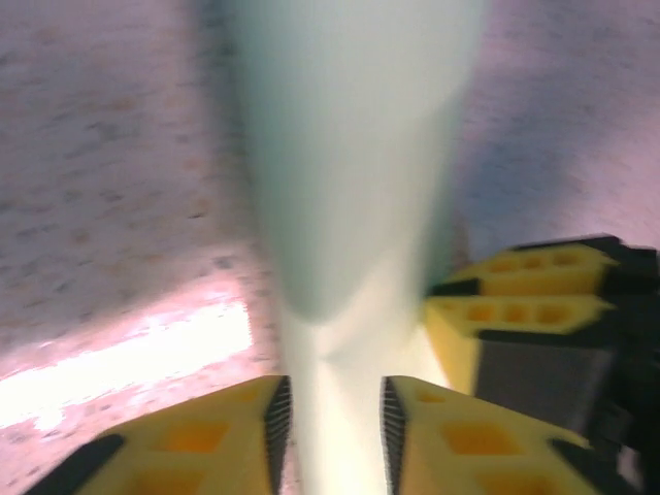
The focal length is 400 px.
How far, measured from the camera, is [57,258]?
3.79 inches

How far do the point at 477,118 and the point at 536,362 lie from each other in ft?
0.30

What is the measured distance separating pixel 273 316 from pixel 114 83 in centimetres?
7.9

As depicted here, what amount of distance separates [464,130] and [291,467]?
14.7cm

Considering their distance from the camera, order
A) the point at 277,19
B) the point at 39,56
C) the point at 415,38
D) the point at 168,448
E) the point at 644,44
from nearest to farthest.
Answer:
the point at 168,448, the point at 39,56, the point at 277,19, the point at 415,38, the point at 644,44

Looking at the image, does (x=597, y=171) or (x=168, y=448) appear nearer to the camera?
(x=168, y=448)

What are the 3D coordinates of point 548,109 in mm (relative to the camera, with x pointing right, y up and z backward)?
(97, 61, -176)

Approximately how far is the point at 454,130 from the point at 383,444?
0.14 meters

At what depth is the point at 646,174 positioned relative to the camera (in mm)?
242

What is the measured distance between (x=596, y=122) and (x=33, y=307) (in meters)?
0.24

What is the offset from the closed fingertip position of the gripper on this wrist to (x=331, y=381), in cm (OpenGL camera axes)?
(-0.1, -1.7, -6.1)

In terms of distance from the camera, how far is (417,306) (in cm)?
16.6

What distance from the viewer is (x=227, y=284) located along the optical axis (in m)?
0.12

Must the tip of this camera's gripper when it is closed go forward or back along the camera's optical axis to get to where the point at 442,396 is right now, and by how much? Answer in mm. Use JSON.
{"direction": "back", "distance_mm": 17}

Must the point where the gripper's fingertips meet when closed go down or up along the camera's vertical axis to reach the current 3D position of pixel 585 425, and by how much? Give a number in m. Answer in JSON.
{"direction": "down", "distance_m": 0.019}

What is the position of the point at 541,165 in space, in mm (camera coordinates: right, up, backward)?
(99, 38, -186)

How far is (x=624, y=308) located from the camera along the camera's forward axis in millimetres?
114

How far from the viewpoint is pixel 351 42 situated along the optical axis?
0.394 feet

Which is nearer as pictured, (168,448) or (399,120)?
(168,448)

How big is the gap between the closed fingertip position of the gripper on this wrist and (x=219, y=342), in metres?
0.05

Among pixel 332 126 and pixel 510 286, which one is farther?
pixel 510 286

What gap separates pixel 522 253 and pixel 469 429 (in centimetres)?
11.1

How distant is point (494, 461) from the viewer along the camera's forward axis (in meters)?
0.06

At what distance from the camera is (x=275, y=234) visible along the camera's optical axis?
0.12m

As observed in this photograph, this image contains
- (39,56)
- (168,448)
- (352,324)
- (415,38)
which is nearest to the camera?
(168,448)

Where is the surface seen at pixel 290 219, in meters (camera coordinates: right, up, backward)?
(-0.012, 0.009, -0.126)

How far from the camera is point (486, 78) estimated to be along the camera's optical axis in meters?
0.15
